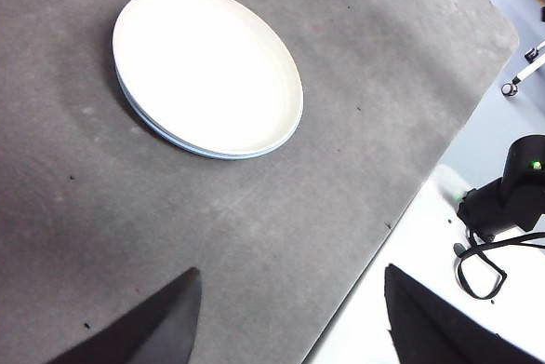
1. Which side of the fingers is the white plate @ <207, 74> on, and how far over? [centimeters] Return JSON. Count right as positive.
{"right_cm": -9.6}
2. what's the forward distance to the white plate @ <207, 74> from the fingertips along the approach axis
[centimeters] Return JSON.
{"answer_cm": 36.9}
